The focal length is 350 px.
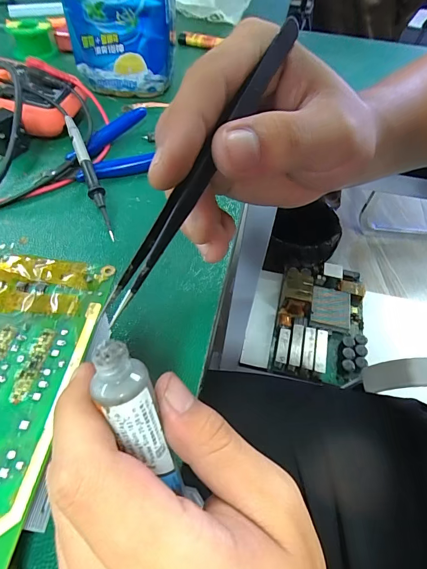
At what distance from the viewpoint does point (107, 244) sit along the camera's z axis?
248 mm

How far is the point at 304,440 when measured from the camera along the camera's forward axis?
15.65 inches

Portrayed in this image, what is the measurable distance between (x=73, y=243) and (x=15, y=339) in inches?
4.01

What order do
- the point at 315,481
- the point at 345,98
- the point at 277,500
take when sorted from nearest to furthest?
the point at 277,500 < the point at 345,98 < the point at 315,481

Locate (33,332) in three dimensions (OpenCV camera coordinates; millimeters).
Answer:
(-84, 23, 164)

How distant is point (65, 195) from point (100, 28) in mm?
177

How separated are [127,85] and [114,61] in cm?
2.3

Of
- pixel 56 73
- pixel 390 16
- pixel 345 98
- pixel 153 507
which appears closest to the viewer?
pixel 153 507

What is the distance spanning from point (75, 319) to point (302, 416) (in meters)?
0.33

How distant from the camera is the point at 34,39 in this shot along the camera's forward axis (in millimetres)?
428

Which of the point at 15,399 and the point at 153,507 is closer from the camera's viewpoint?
the point at 153,507

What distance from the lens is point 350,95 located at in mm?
147

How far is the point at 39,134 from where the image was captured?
0.32 meters

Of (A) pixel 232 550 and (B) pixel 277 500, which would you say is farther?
(B) pixel 277 500

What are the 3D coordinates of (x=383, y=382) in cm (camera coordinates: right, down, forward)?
(19.6, 11.3, 40.8)

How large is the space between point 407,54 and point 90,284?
26.06 inches

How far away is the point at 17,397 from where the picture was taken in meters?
0.15

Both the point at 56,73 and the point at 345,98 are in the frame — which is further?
the point at 56,73

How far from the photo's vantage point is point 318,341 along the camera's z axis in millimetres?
824

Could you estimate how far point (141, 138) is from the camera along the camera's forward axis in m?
0.33

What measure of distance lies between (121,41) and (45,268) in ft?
0.88

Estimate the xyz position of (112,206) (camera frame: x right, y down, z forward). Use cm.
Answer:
(-7.8, -6.0, 27.0)

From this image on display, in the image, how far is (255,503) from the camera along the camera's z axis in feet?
0.38
